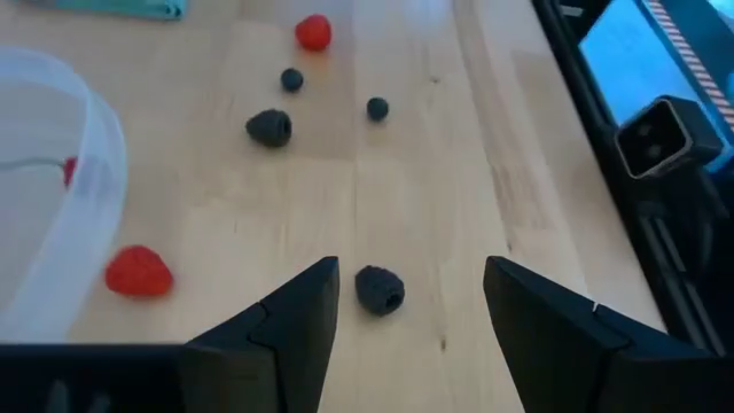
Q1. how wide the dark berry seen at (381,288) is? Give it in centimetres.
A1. 2.6 centimetres

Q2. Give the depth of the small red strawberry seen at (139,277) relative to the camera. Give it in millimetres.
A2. 167 millimetres

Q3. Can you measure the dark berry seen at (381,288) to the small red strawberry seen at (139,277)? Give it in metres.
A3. 0.111 metres

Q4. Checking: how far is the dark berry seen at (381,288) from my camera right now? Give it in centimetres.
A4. 17.9 centimetres

